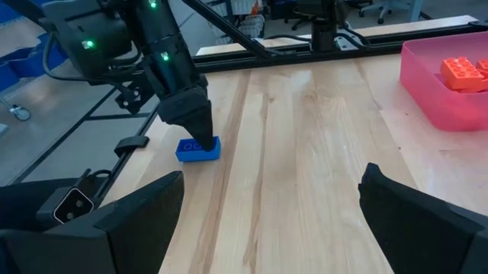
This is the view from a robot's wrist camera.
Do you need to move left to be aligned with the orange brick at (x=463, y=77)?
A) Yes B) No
B

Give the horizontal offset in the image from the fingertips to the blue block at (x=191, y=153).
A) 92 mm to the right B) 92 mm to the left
B

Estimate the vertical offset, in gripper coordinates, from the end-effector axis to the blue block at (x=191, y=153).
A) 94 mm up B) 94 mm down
B

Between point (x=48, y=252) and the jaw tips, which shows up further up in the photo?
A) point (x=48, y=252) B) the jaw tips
B

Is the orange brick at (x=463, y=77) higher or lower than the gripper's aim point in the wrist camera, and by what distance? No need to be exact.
15 mm up

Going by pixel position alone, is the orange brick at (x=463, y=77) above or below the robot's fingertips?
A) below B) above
B

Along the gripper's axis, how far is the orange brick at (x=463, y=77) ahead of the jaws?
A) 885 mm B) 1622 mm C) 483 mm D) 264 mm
D

